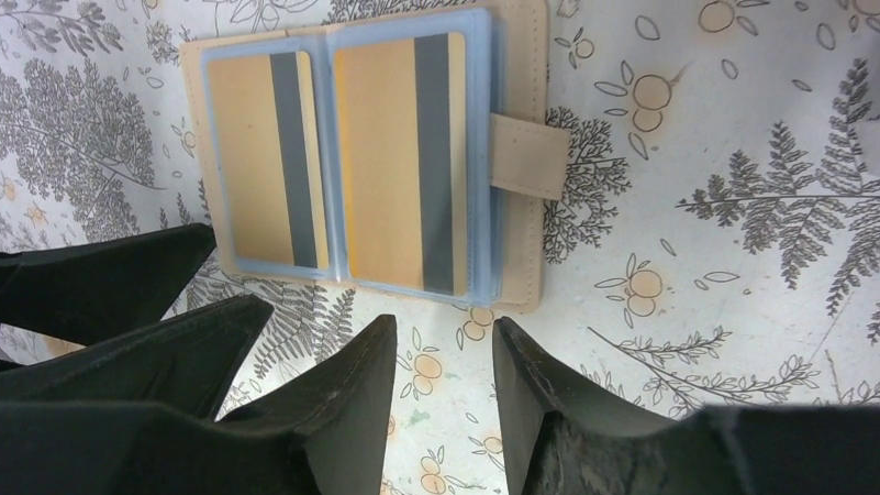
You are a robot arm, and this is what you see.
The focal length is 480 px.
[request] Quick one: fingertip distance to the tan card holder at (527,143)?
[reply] 6.5 cm in a straight line.
